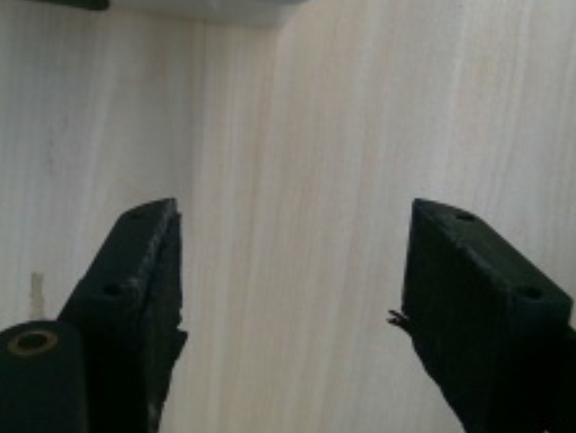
(1) Looking at this photo, what's the depth of point column 389, row 335 in inches?
Solution: 10.7 in
(2) closer to camera: point column 274, row 246 or point column 426, row 311?
Solution: point column 426, row 311
(3) Camera-to-point column 110, row 358 range in inches?
Solution: 2.8 in
